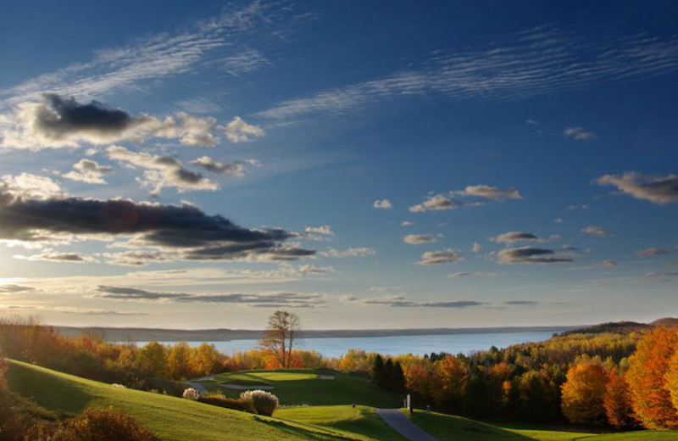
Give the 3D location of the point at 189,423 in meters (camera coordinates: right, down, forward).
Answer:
(-7.43, 10.08, 26.89)

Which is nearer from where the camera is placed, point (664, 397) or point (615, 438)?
point (615, 438)

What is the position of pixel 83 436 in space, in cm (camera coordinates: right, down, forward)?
(-923, 779, 1955)

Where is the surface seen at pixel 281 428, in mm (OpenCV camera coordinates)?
(-3437, 12502, 32531)

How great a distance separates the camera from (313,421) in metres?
47.8

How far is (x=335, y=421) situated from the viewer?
4738 cm

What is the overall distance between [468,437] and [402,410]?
8.66 m

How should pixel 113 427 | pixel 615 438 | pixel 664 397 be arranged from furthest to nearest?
pixel 664 397
pixel 615 438
pixel 113 427

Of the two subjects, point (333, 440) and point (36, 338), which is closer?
point (333, 440)

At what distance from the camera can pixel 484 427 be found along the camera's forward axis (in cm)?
5634

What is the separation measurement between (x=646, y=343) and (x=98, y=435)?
7533cm

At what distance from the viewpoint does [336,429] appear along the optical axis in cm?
4303

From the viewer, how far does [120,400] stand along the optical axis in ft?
93.9

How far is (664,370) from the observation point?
70.4 m

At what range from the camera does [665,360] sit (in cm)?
6975

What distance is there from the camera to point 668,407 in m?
69.8

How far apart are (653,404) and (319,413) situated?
47.1 metres

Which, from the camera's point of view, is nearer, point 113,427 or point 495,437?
point 113,427

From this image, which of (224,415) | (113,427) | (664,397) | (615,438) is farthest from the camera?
(664,397)

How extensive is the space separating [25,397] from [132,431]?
8.25m

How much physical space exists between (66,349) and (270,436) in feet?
186

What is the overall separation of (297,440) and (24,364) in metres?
16.3

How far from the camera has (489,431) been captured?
2194 inches
